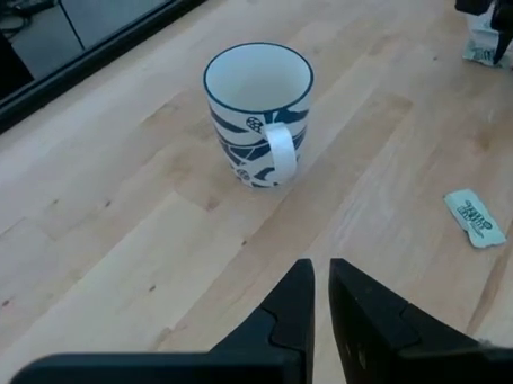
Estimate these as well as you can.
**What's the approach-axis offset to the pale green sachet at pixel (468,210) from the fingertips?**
227 mm

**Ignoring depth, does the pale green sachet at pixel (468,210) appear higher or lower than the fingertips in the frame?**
higher

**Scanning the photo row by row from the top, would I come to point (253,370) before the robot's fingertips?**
no

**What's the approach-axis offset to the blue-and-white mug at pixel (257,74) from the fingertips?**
239 mm

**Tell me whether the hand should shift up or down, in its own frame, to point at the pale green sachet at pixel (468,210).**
down

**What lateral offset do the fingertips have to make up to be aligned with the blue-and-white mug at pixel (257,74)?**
35 mm to the left

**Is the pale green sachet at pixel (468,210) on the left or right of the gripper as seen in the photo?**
right

